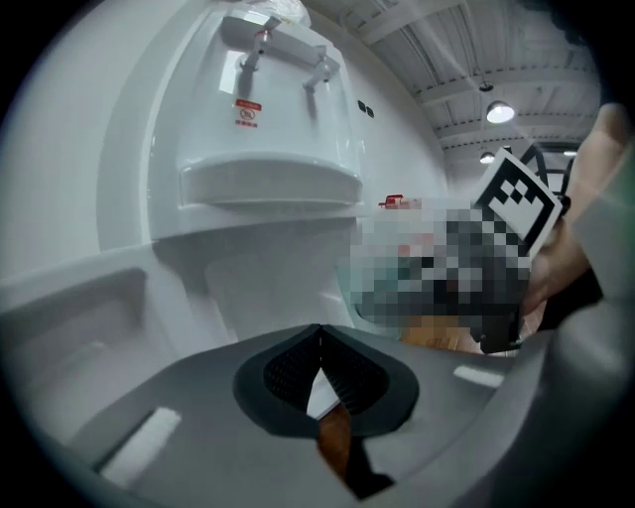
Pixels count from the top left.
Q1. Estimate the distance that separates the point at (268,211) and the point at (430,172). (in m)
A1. Estimated: 3.232 metres.

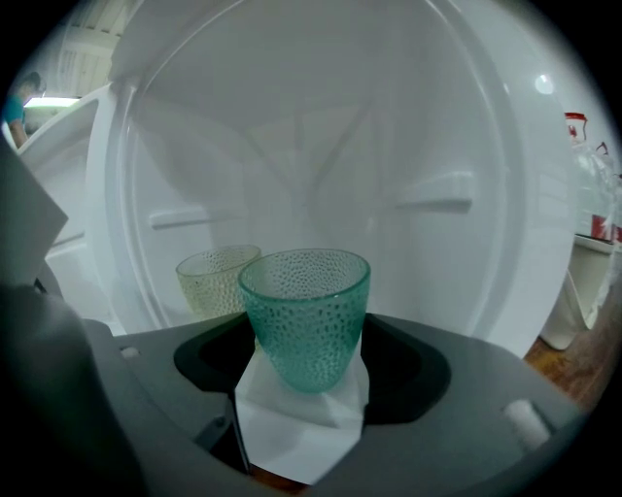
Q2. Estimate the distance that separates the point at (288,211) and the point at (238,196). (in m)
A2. Estimated: 0.088 metres.

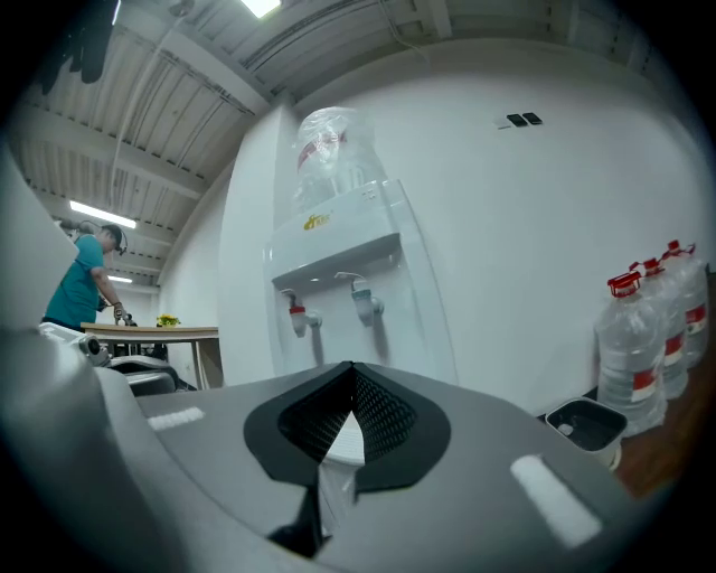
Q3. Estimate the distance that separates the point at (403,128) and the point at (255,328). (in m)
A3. Estimated: 1.000 metres.

